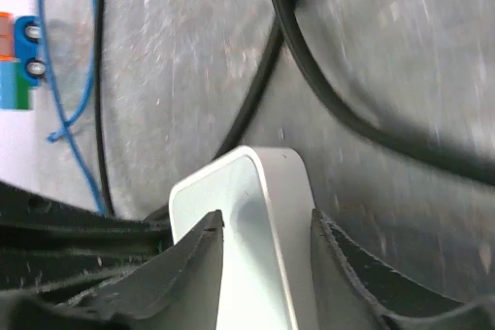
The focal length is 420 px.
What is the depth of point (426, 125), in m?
0.119
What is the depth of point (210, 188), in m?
0.170
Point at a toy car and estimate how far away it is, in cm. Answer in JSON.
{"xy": [7, 36], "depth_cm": 54.9}
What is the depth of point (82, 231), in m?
0.191
